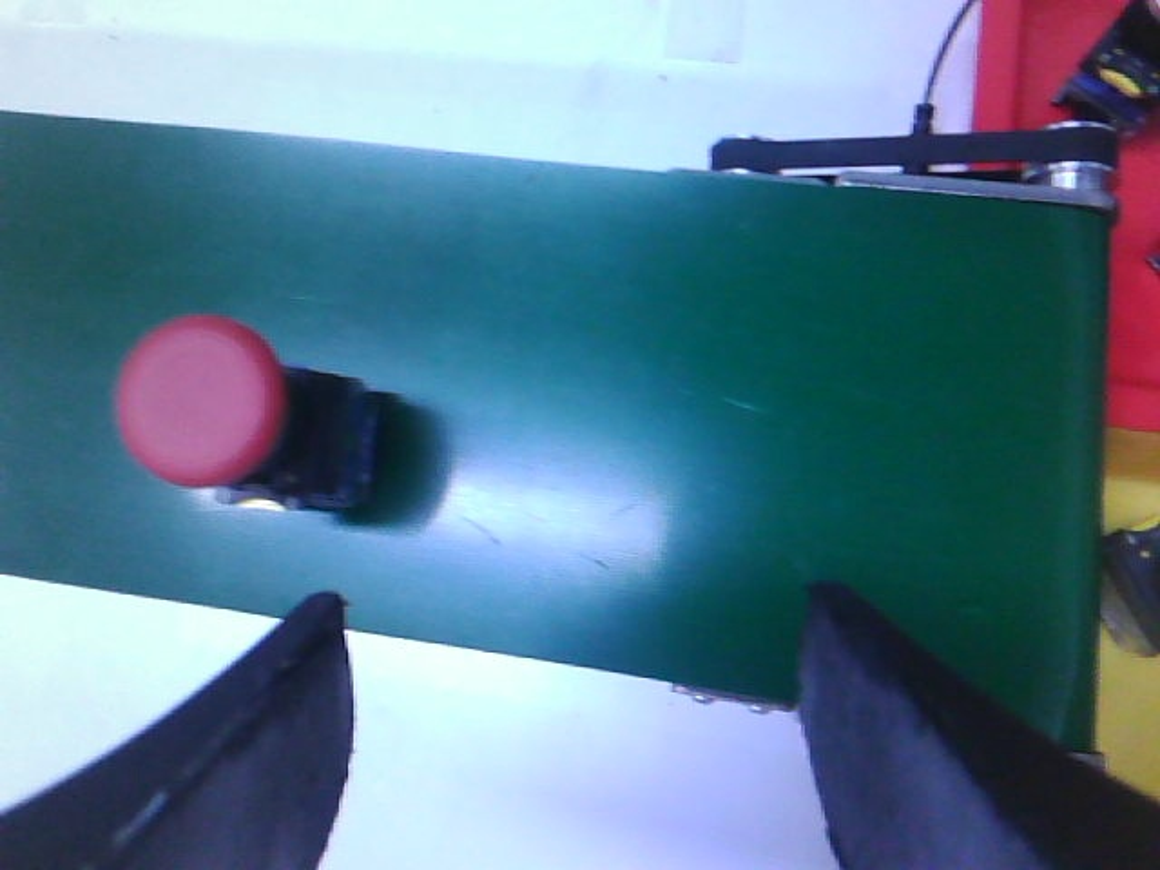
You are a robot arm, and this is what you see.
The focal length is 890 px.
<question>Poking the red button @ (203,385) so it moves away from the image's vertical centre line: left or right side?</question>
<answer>right</answer>
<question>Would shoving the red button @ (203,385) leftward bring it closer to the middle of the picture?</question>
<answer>no</answer>
